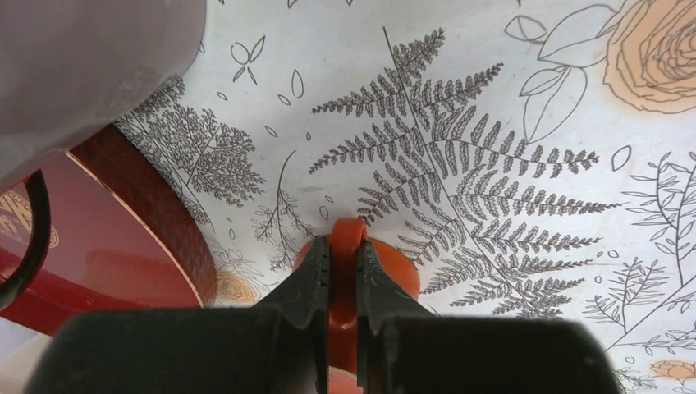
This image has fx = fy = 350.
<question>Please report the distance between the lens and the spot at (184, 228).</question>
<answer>0.175 meters</answer>
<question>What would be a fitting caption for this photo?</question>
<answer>A gripper reaches for an orange-red object on a botanical print.</answer>
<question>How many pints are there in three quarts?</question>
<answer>There are 6 pints in three quarts.</answer>
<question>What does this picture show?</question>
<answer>A black gripper is at an orange-red object on a white surface printed with ferns and flowers, with a dark red object and a smooth greyish one at the left.</answer>
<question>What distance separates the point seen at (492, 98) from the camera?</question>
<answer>0.106 meters</answer>
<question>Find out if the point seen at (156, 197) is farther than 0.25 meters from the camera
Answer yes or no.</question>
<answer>no</answer>
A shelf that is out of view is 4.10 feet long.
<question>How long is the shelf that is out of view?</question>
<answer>The shelf is 4.10 feet long.</answer>
